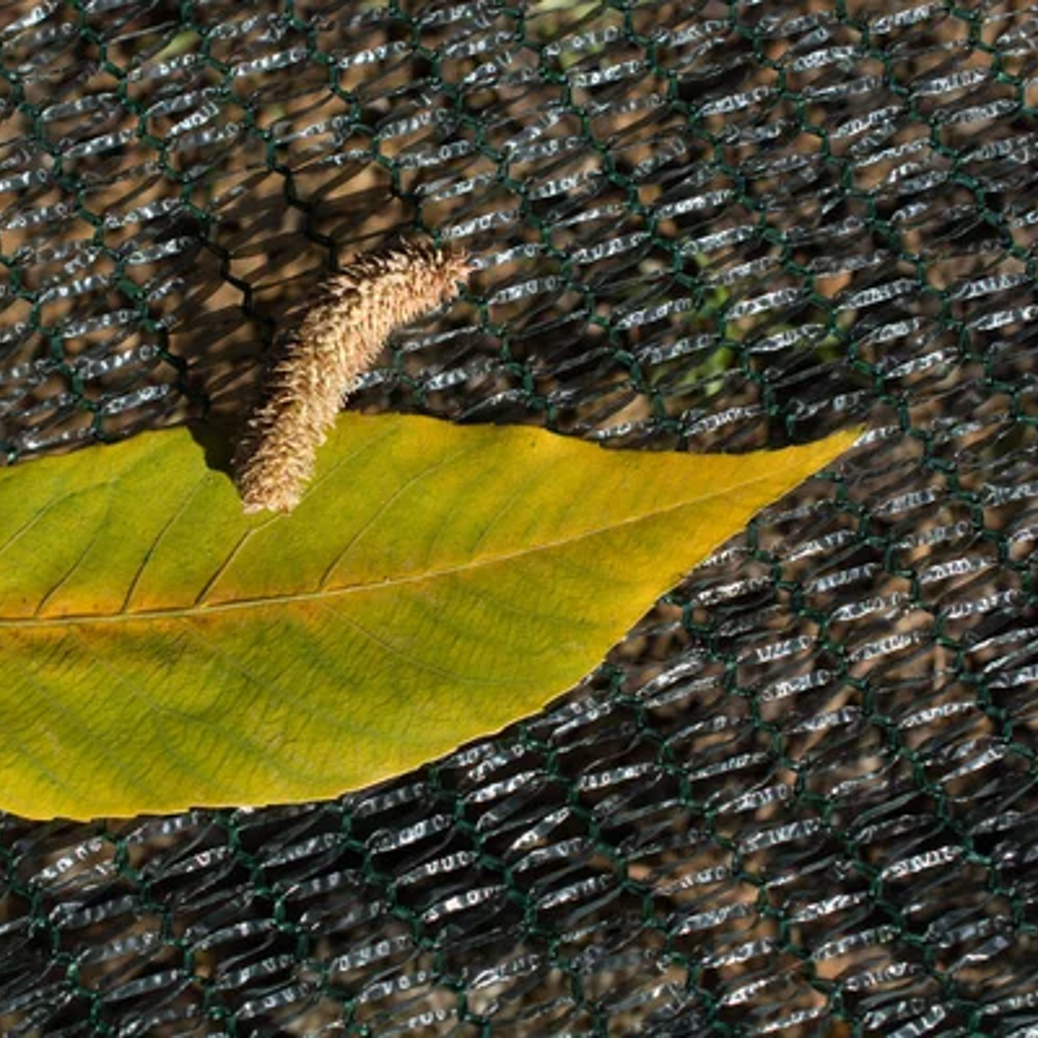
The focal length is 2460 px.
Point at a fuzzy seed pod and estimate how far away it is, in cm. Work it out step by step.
Location: (336, 362)
Edges: (242, 496), (421, 245)
Apparent span = √((421 - 242)² + (496 - 245)²) = 308 px
Physical span ≈ 2.7 cm
Depth = focal length · physical span / apparent span = 2460 · 2.7 / 308 = 21.6 cm
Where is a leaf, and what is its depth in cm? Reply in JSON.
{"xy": [227, 608], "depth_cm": 20.6}
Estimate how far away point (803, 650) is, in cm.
23.5
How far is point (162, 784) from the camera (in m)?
0.201
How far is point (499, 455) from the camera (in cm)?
20.9
